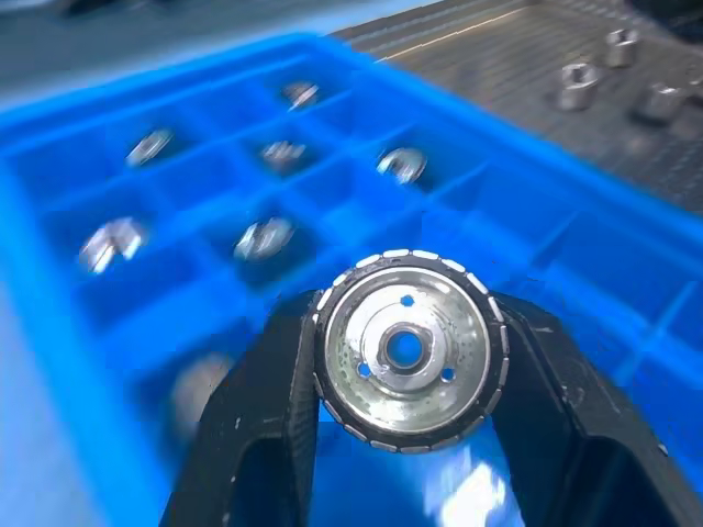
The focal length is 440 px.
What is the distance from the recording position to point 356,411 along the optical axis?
84 millimetres

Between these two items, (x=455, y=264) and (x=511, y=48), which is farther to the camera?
(x=511, y=48)

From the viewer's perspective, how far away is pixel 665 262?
0.618ft

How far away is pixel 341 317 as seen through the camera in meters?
0.089

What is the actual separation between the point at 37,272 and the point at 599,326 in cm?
21.8

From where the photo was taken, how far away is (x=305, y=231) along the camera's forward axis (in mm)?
214

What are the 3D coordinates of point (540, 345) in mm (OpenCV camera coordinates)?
(33, 14, 73)

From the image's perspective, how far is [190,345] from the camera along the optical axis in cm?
15.5

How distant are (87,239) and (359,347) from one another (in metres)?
0.192

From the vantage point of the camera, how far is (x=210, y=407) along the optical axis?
66 millimetres

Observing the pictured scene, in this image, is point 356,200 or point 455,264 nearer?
point 455,264

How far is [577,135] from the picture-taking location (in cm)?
33.4

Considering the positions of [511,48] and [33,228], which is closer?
[33,228]

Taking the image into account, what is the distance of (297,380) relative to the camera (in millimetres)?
69

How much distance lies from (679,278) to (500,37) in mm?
382

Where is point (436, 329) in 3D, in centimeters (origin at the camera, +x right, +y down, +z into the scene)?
(1.8, 1.3, 8.7)

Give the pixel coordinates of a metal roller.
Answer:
(405, 349)
